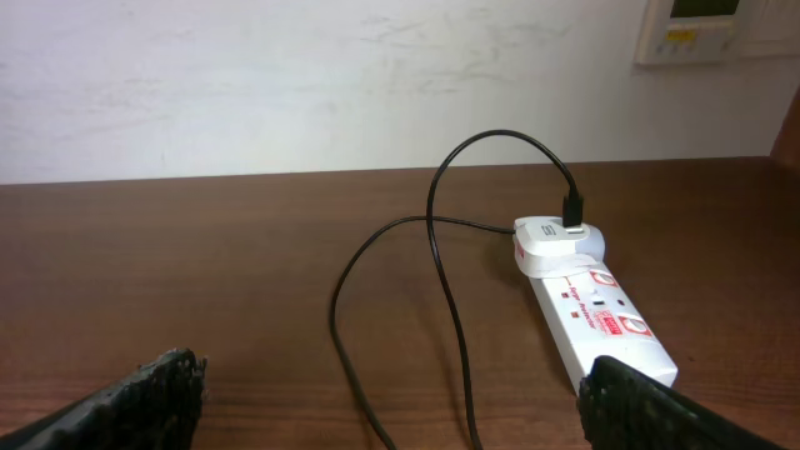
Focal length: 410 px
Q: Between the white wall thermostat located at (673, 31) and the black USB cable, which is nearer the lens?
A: The nearer one is the black USB cable.
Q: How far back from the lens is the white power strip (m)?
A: About 0.303 m.
